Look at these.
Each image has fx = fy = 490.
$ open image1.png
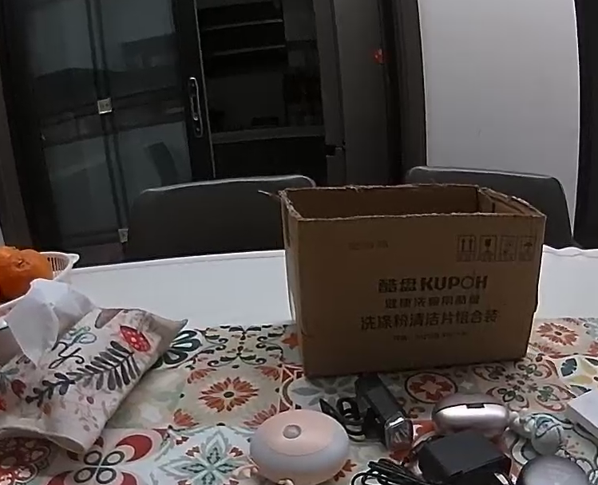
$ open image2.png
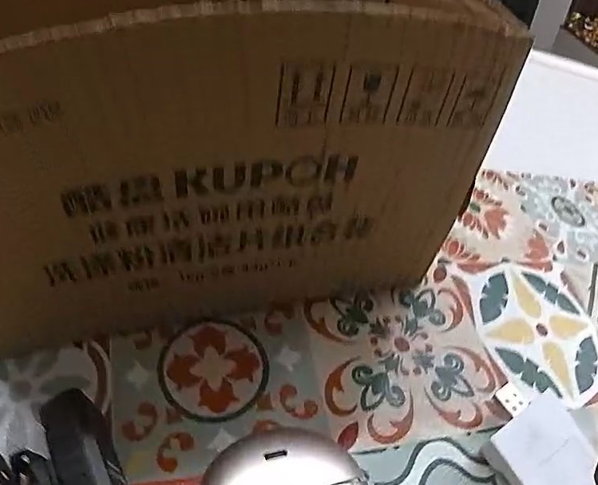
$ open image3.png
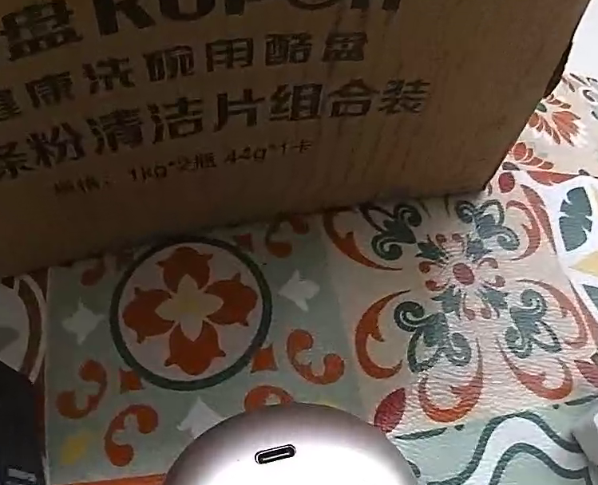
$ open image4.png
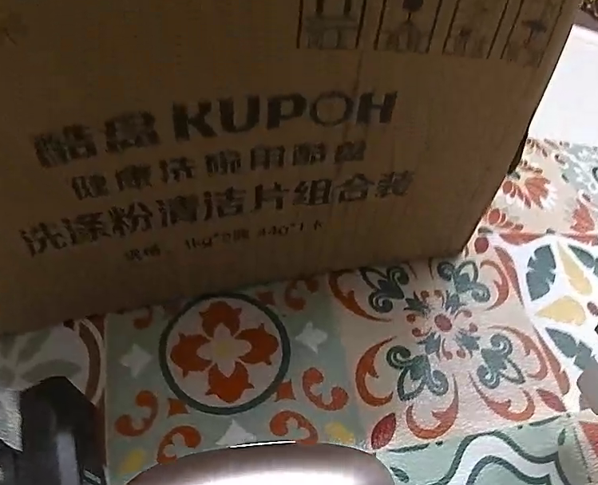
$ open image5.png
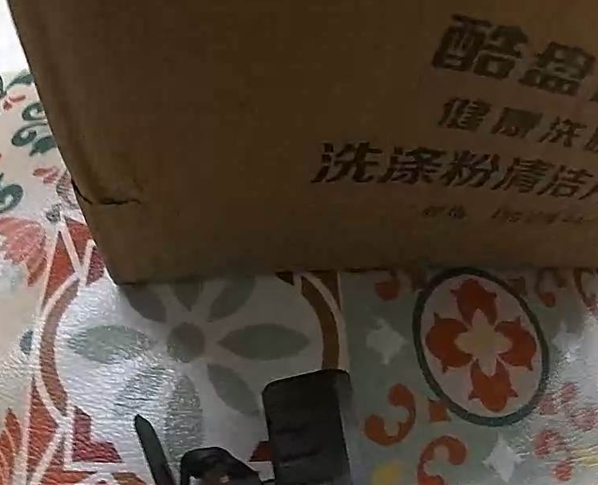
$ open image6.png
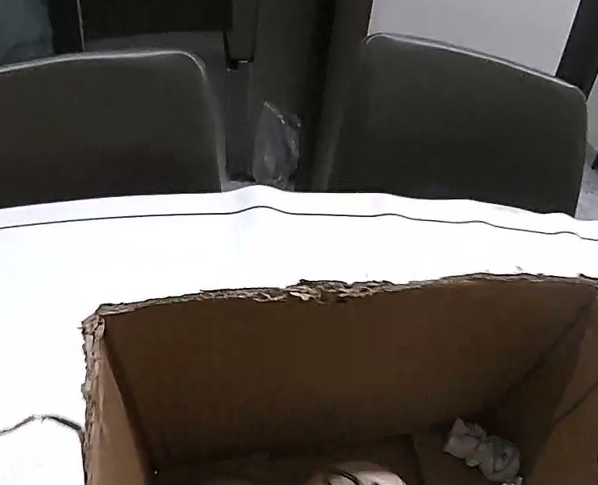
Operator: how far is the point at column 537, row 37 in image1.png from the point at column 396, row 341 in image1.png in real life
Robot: 153.1 cm
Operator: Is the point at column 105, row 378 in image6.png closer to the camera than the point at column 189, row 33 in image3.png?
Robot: no
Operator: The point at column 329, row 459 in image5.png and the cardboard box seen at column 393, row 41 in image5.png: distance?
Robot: 8.2 cm
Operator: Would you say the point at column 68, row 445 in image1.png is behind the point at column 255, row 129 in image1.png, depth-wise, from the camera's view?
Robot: no
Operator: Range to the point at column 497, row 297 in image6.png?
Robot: 20.3 cm
